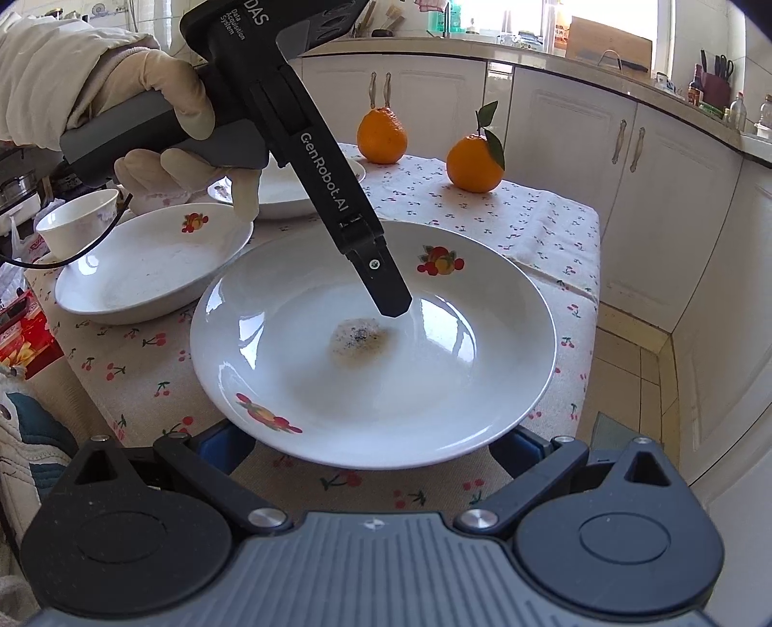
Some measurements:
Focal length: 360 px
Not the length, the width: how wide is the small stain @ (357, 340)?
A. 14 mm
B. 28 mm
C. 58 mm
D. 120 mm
B
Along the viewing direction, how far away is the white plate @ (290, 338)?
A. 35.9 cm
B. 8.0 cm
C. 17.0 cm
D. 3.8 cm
C
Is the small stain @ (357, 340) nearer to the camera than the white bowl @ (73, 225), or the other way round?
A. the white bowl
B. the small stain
B
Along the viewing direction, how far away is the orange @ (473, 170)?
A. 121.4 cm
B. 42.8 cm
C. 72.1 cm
B
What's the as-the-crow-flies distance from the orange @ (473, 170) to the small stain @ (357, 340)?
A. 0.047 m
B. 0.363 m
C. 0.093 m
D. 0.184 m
B
